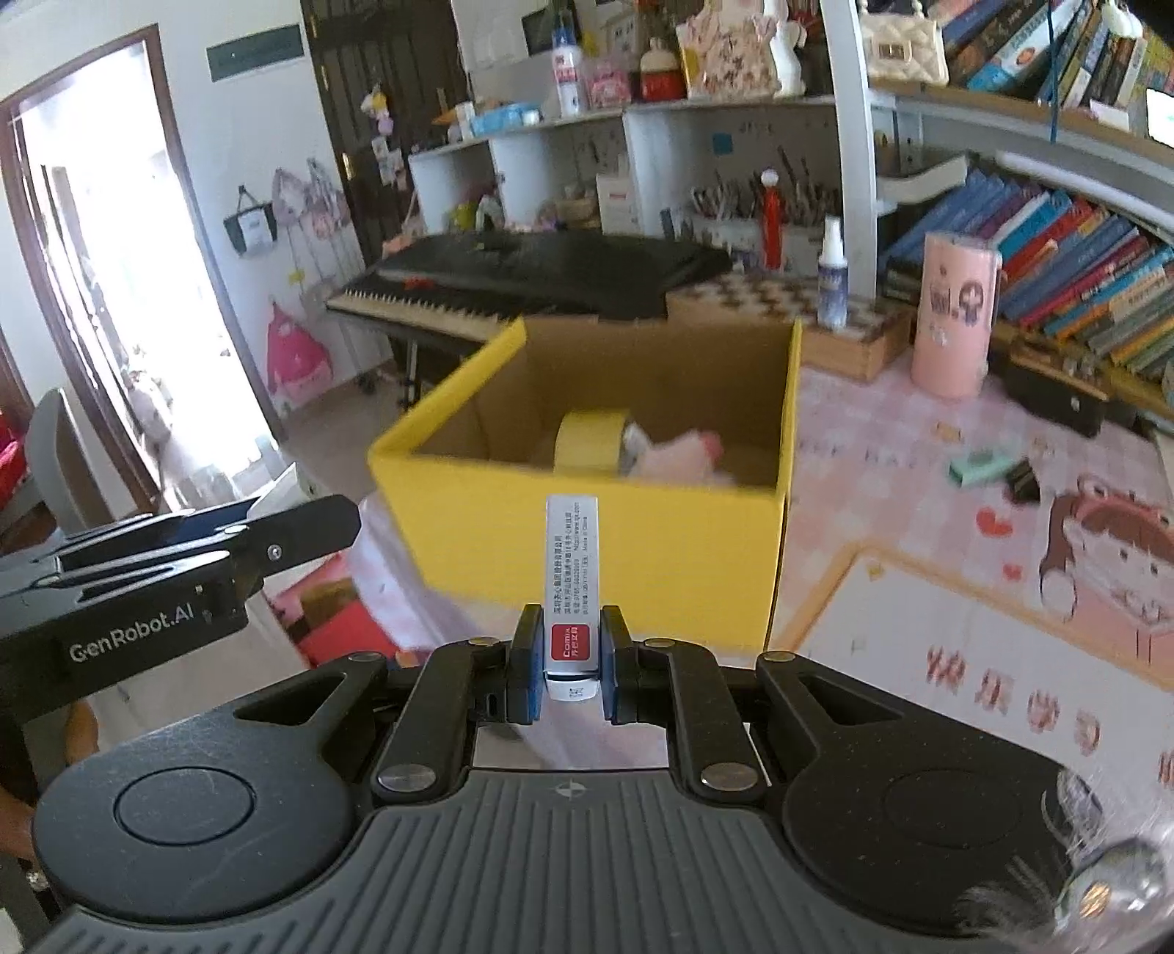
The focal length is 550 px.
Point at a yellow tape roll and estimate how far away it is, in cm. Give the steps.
Position in the image: (588, 439)
Endpoints: (555, 440), (623, 444)
Size in the image = sqrt((623 - 555)^2 + (444 - 440)^2) = 68 px
Physical size: about 4.4 cm
Distance = focal length * physical size / size in the image = 550 * 4.4 / 68 = 35.6 cm
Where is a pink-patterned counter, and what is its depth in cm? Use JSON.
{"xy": [918, 588], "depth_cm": 30.0}
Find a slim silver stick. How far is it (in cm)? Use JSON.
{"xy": [571, 588], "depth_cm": 13.2}
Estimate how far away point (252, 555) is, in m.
0.131
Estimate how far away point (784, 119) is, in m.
0.758
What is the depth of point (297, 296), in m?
2.199
